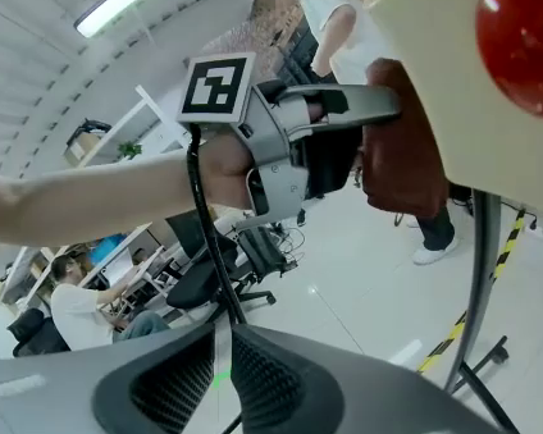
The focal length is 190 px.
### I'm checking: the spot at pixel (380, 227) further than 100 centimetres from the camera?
yes

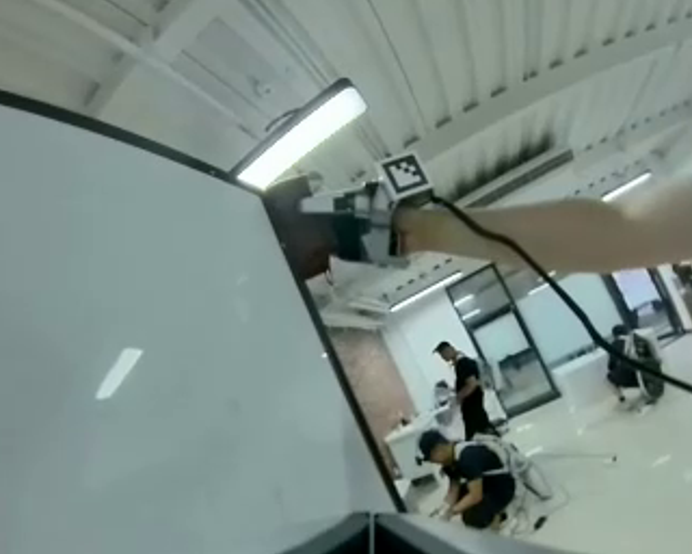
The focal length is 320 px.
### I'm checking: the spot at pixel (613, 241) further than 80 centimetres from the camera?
no

